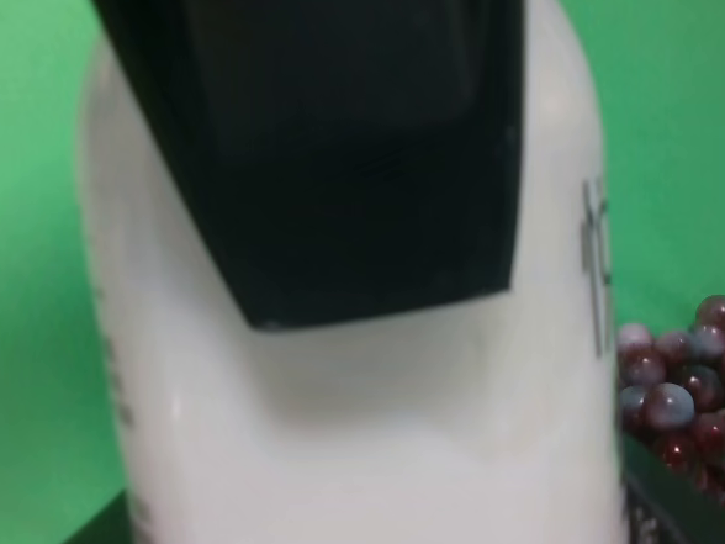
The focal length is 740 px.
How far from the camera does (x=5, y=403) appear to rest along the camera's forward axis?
12.26 inches

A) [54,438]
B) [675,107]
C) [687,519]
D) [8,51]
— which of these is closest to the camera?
[687,519]

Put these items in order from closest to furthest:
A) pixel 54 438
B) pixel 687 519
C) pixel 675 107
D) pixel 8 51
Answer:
pixel 687 519
pixel 54 438
pixel 8 51
pixel 675 107

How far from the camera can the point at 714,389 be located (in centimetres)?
30.6

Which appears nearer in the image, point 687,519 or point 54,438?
point 687,519

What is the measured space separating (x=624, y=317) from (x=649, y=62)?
0.465ft

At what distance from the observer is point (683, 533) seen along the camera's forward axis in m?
0.107

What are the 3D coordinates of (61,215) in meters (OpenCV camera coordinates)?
(-0.135, -0.025, 0.335)

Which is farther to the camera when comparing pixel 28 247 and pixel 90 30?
pixel 90 30

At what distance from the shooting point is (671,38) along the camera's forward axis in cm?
40.3

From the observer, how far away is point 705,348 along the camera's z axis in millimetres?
316

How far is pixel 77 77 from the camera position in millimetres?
353

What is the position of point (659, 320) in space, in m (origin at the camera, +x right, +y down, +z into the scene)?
(0.141, 0.023, 0.357)

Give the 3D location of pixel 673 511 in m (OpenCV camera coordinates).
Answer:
(0.046, 0.035, 0.110)

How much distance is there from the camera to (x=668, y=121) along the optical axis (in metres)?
0.389

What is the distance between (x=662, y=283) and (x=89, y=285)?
268 millimetres

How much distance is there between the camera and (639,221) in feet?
1.217

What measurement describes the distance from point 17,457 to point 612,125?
31.7 centimetres

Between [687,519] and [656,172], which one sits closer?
[687,519]

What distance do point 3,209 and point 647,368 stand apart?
285 mm

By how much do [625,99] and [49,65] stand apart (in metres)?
0.286

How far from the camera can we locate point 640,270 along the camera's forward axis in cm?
36.3

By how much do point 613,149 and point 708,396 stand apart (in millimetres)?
137
